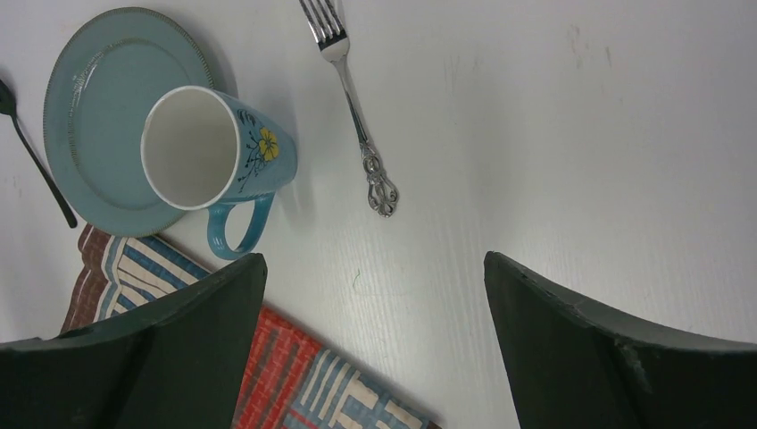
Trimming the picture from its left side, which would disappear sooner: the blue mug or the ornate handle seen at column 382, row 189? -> the blue mug
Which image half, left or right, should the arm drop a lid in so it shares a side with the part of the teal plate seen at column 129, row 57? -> left
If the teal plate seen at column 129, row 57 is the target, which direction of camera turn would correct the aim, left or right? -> left
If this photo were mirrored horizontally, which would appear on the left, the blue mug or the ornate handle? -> the ornate handle
